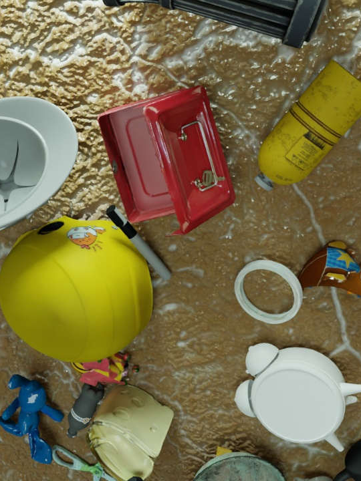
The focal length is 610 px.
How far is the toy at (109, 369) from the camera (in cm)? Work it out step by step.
Edge pixels: (79, 380), (138, 367)
Real size ≈ 9.2 cm
Size in the image = √((138 − 79)² + (380 − 367)²) = 60 px
Distance = focal length × real size ÷ size in the image = 610 × 9.2 ÷ 60 = 93.5 cm
